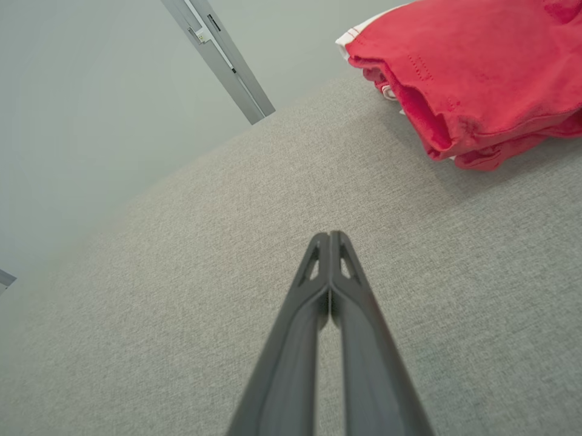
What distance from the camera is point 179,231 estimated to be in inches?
12.85

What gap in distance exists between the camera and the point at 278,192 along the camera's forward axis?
0.278 m

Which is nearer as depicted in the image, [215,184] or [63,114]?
[215,184]

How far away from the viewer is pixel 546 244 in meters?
0.140

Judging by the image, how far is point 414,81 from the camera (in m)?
0.156

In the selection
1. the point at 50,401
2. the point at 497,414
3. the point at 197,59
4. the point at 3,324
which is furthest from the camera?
the point at 197,59

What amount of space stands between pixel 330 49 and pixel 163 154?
454 mm

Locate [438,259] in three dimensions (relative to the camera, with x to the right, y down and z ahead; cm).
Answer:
(8.5, 2.4, 16.4)

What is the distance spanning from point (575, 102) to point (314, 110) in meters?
0.263

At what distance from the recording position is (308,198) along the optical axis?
0.253 meters

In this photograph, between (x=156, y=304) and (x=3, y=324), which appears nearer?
(x=156, y=304)

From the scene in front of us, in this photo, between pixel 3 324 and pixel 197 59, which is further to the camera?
pixel 197 59

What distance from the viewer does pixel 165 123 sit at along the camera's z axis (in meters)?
0.690

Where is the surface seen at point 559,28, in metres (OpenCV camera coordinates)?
(0.170, -0.122, 0.165)

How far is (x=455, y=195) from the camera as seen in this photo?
0.600 feet

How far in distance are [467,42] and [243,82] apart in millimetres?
575

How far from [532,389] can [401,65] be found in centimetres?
17.0

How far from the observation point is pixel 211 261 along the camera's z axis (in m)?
0.264

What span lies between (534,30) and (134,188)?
828mm

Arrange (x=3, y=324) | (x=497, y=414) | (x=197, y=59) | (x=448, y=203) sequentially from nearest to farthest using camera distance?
(x=497, y=414), (x=448, y=203), (x=3, y=324), (x=197, y=59)

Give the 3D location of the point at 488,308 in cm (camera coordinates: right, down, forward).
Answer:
(9.7, 4.5, 13.7)

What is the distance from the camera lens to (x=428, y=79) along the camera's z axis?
0.155m

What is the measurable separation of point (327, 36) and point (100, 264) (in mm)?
579
